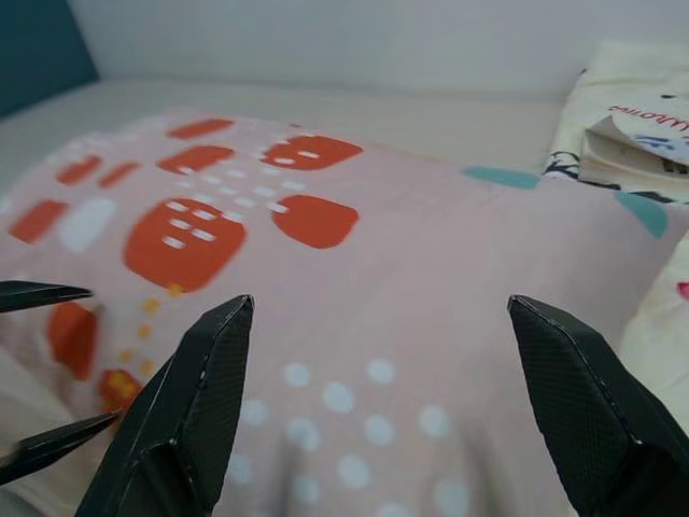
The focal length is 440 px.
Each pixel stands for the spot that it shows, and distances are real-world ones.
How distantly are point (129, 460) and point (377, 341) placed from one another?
5.94 inches

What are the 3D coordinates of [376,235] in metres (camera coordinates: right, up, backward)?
(0.018, 0.012, -0.252)

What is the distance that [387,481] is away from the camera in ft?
0.56

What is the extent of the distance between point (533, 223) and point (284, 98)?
0.77 meters

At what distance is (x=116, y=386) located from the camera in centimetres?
24.6

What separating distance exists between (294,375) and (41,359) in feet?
0.66

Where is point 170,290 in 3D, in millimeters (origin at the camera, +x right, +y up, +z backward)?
(-101, -20, -253)

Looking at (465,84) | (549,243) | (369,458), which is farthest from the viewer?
(465,84)

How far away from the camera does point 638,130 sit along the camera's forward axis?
0.59 metres

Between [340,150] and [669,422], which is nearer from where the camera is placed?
[669,422]

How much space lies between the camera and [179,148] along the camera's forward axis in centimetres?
38.0

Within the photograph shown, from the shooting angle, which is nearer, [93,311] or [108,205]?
[93,311]

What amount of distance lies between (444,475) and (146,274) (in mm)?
201

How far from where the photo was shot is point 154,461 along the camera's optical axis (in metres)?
0.07

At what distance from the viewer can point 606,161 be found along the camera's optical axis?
1.749ft

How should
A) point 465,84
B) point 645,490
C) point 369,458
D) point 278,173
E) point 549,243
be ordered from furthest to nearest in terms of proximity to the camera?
point 465,84 → point 278,173 → point 549,243 → point 369,458 → point 645,490

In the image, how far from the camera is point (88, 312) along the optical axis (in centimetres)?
27.3

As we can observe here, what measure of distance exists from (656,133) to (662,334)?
39.9cm

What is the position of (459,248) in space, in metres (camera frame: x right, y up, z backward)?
(0.064, 0.004, -0.244)

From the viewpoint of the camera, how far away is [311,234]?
0.26 meters

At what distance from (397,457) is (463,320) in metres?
0.07

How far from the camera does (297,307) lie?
0.735ft

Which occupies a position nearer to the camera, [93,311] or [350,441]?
[350,441]
